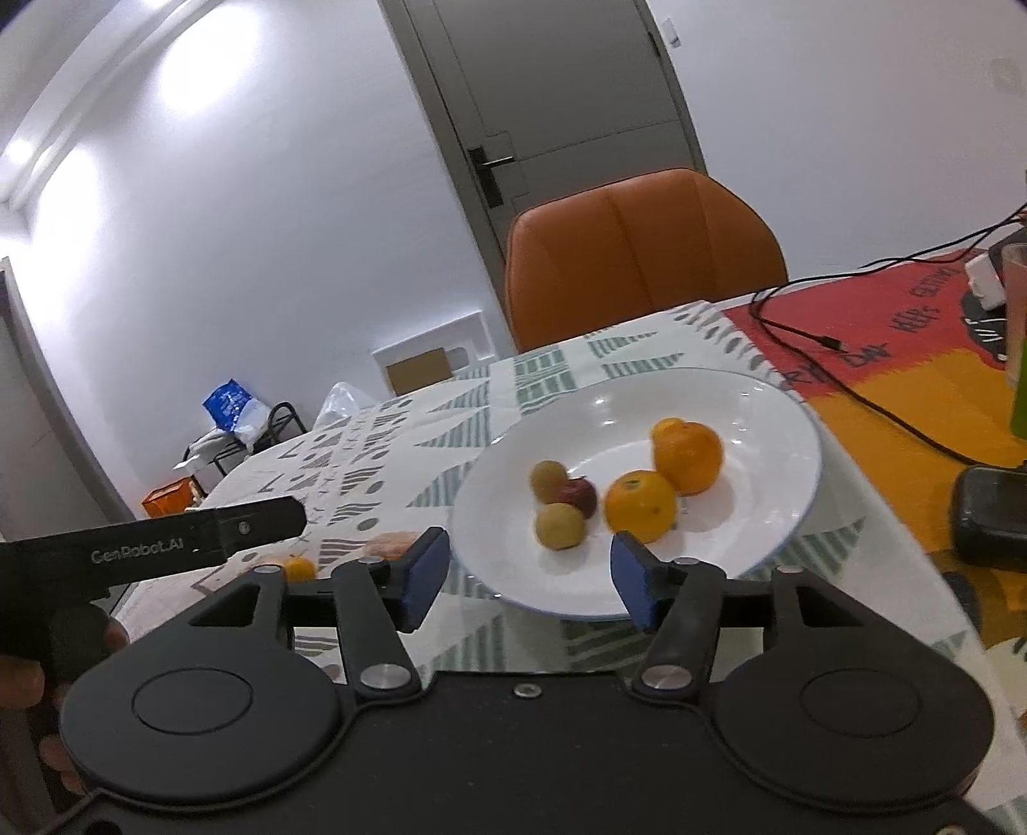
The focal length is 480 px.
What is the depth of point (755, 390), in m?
0.269
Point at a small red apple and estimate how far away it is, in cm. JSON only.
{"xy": [579, 491], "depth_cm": 26.9}
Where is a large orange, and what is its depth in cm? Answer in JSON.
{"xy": [640, 503], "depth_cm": 22.8}
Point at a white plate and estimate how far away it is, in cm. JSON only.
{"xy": [594, 430], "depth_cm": 32.6}
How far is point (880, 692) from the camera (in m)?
0.043
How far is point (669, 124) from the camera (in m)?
1.419
